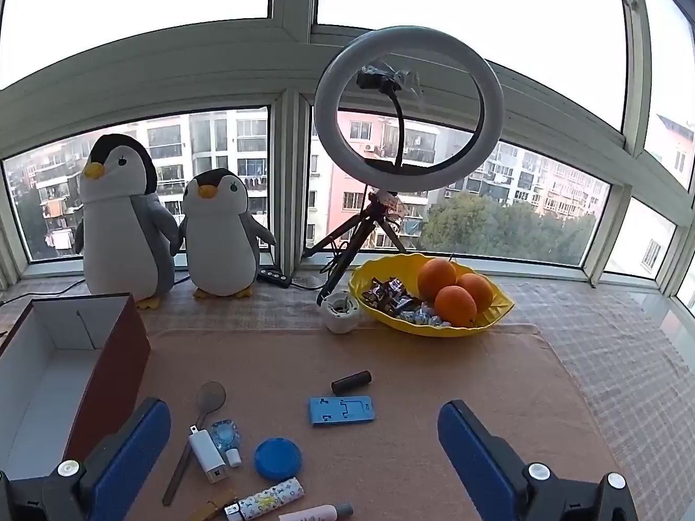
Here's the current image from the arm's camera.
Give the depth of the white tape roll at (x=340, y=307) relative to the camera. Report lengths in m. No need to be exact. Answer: 0.49m.
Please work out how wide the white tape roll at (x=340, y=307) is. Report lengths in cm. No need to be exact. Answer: 5cm.
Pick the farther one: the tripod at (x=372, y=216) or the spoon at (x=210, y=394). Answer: The tripod.
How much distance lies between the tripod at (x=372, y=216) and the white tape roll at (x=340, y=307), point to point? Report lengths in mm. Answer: 160mm.
